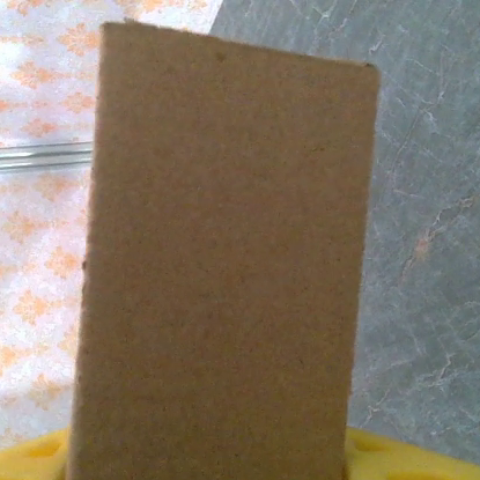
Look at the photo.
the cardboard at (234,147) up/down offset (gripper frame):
60 mm up
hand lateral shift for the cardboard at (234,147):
4 mm to the right
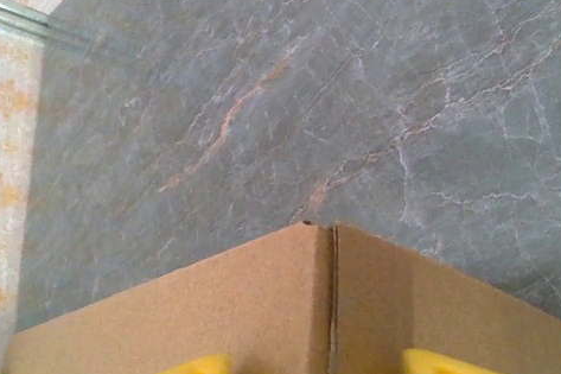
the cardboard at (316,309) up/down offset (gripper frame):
16 mm up
